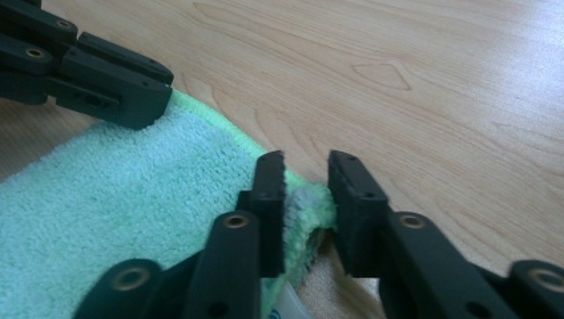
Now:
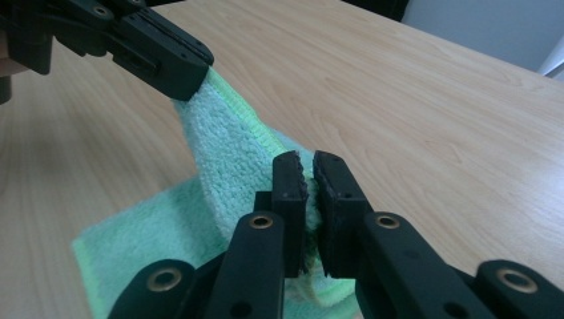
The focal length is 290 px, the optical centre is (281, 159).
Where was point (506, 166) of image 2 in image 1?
[481, 76]
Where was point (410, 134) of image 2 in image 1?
[326, 62]
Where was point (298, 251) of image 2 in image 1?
on the gripper
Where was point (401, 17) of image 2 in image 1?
out of view
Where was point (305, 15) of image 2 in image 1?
out of view
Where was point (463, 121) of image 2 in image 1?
[407, 16]
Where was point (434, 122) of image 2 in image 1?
[362, 31]
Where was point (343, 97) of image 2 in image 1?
[220, 28]
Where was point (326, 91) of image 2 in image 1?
[194, 24]
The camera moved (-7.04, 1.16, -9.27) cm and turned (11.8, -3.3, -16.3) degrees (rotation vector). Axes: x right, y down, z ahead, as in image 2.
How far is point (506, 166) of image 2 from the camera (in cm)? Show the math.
Same point in image 1: (481, 76)
Lens distortion: small
With the camera's turn undone = (481, 76) rotated by (-11.8, 3.3, 16.3) degrees = (510, 197)
Parallax in y = 197 - 166 = 31 px
Pixels from centre = 197 - 159 = 38 px
Depth = (focal length * move down - pixels from centre * move ahead) / parallax = (290 * 1.16 - 38 * (-9.27)) / 31 = (336.4 - (-352.26)) / 31 = 688.66 / 31 = 22.2 cm
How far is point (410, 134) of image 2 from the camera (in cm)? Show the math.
Same point in image 1: (326, 62)
Lens distortion: small
With the camera's turn undone = (326, 62) rotated by (-11.8, 3.3, 16.3) degrees = (357, 142)
Parallax in x = 357 - 410 = -53 px
Pixels from centre = 357 - 281 = 76 px
Depth = (focal length * move right - pixels from centre * move ahead) / parallax = (290 * (-7.04) - 76 * (-9.27)) / (-53) = (-2041.6 - (-704.52)) / (-53) = -1337.08 / (-53) = 25.2 cm
